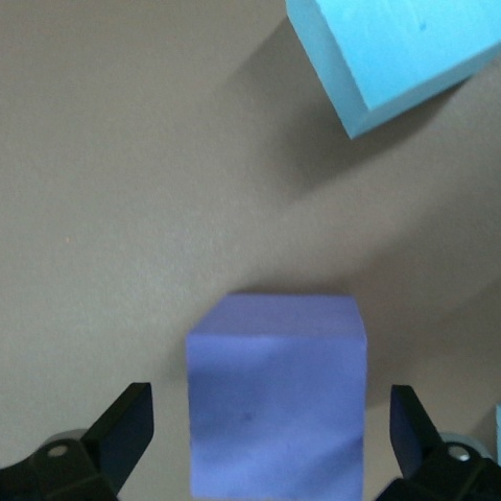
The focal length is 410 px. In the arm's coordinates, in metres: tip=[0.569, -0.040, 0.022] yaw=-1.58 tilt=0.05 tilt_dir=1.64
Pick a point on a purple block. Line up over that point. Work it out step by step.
Purple block: at (276, 395)
Where the gripper would land: (271, 407)
Offset right in the image ≈ 0.006 m
Offset up in the image ≈ 0.020 m
Image right, in the arm's axes = (cos(yaw), sin(yaw)) = (cos(-1.58), sin(-1.58)) = (-0.009, -1.000)
Image up, in the arm's axes = (-sin(yaw), cos(yaw)) = (1.000, -0.009)
Move = offset right × image right + offset up × image up = 0.006 × (-0.009, -1.000) + 0.020 × (1.000, -0.009) = (0.020, -0.006) m
Goal = tip + move = (0.569, -0.040) + (0.020, -0.006) = (0.589, -0.046) m
Length of the move = √(0.020² + (-0.006)²) = 0.021 m
Lined up before the move (within 0.02 m)? 0.021 ≥ 0.02, so no
